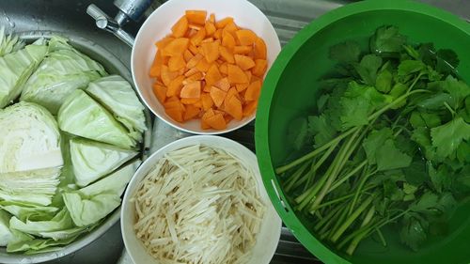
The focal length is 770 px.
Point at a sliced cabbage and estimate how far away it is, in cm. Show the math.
Pixel: (60, 75)
Opposite edges: (27, 100), (86, 55)
Apparent size = √((86 - 27)² + (100 - 55)²) = 74 px
Actual size ≈ 9.8 cm
Distance = focal length · actual size / apparent size = 770 · 9.8 / 74 = 102.0 cm
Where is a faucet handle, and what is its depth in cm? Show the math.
Pixel: (109, 24)
Opposite edges: (87, 7), (133, 43)
Apparent size = √((133 - 87)² + (43 - 7)²) = 58 px
Actual size ≈ 7.9 cm
Distance = focal length · actual size / apparent size = 770 · 7.9 / 58 = 104.9 cm
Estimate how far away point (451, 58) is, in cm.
90.1
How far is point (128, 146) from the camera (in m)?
1.012
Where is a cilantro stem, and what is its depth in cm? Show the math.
Pixel: (336, 167)
Opposite edges: (315, 206), (359, 128)
Apparent size = √((359 - 315)² + (206 - 128)²) = 90 px
Actual size ≈ 10.3 cm
Distance = focal length · actual size / apparent size = 770 · 10.3 / 90 = 88.1 cm
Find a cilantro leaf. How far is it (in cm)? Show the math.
Pixel: (358, 104)
Opposite edges: (341, 127), (372, 87)
Apparent size = √((372 - 341)² + (127 - 87)²) = 51 px
Actual size ≈ 5.7 cm
Distance = focal length · actual size / apparent size = 770 · 5.7 / 51 = 86.1 cm
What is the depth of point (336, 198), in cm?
88.3
